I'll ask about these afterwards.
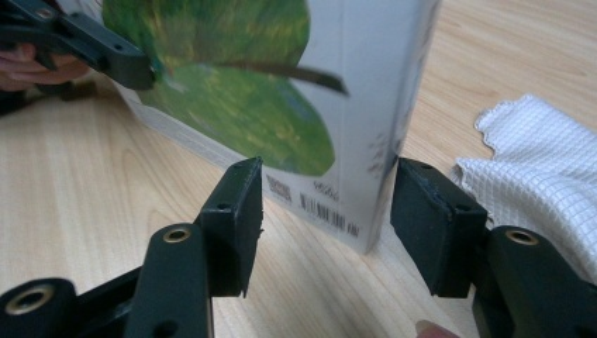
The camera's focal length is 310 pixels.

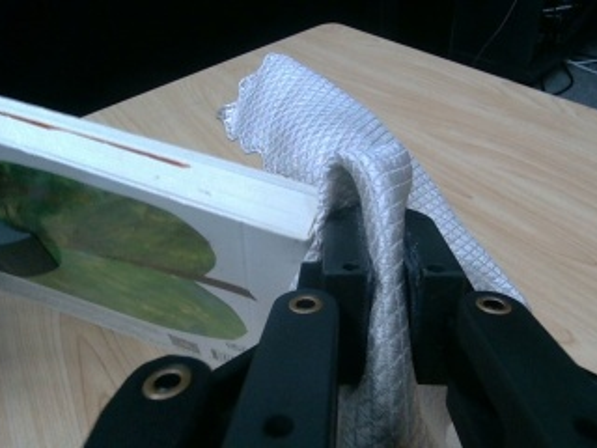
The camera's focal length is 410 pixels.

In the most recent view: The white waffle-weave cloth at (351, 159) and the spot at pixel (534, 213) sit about 0.26 meters from each other.
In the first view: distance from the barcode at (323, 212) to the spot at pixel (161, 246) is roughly 0.09 meters
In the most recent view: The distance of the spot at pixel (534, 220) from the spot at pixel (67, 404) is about 0.33 meters.
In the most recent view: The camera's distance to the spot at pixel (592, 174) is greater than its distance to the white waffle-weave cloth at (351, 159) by 0.22 meters.
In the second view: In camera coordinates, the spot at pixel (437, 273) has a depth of 0.07 meters.
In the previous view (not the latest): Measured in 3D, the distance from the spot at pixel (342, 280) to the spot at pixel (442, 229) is 0.08 meters.
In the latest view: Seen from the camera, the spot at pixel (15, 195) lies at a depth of 0.13 meters.
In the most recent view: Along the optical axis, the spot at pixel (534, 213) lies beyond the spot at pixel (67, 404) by 0.05 meters.
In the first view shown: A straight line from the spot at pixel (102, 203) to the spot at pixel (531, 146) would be 0.25 meters long.
